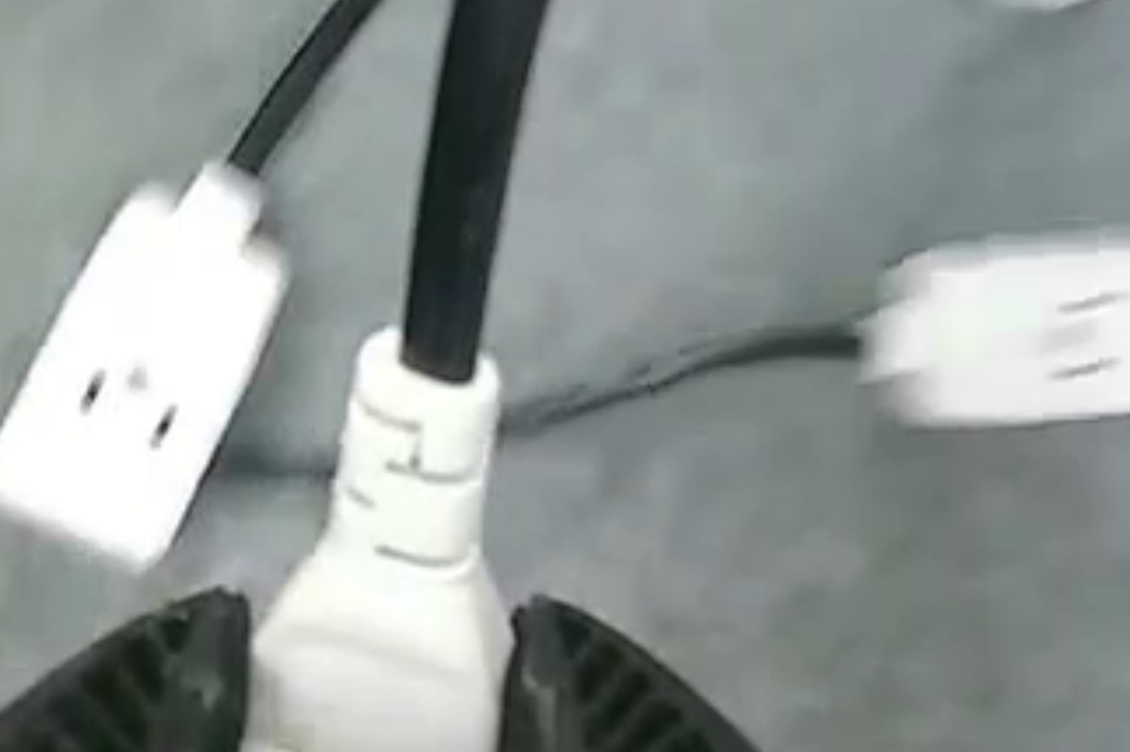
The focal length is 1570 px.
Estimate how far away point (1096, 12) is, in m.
0.282
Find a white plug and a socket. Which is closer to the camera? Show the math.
White plug: pixel (376, 722), depth ≈ 12.6 cm
Socket: pixel (138, 372), depth ≈ 23.6 cm
Depths: 12.6 < 23.6
Answer: white plug
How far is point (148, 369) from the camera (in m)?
0.237
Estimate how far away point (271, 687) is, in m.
0.127
